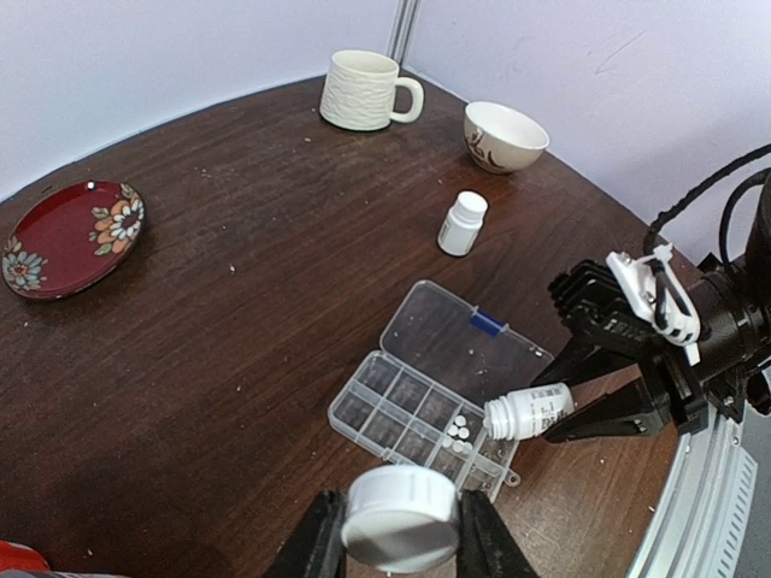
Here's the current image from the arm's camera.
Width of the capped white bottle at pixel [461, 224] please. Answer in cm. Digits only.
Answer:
3.4
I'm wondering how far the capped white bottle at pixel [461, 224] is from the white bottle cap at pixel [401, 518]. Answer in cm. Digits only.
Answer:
31.6
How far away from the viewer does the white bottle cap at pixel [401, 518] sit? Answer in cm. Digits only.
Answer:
7.9
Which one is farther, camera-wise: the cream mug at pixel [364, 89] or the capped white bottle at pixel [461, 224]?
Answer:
cream mug
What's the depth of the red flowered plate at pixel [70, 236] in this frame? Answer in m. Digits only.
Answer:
0.302
